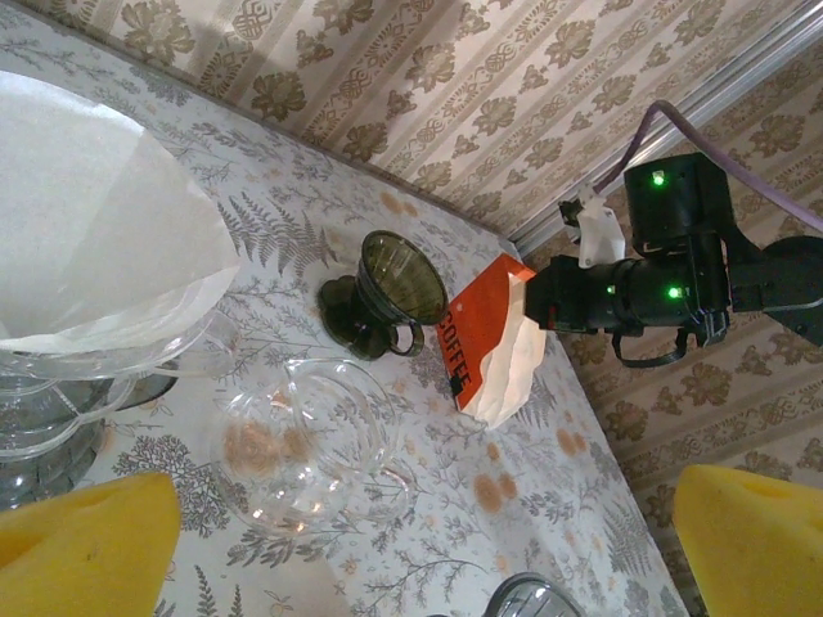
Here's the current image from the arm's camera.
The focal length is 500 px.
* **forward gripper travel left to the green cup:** 0.349m
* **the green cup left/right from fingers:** 0.056m to the left
